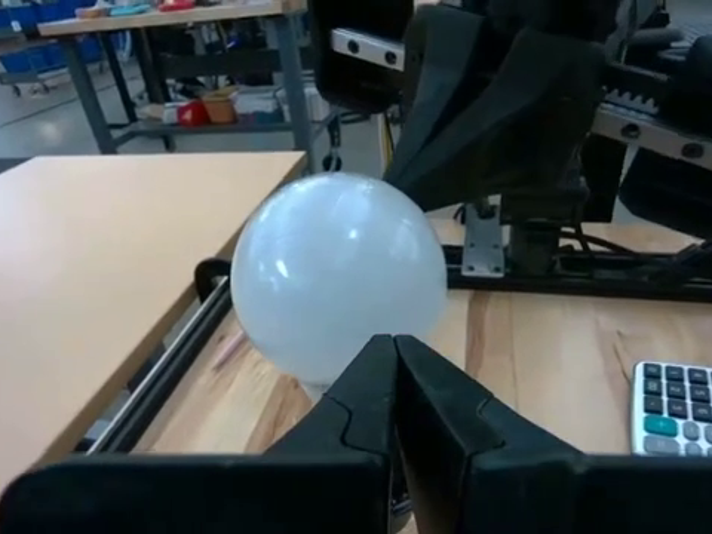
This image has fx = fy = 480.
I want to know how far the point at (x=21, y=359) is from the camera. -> 53.3cm
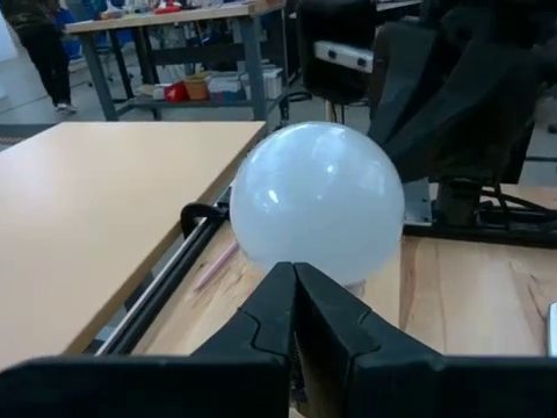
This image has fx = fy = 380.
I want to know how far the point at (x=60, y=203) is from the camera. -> 73.7cm
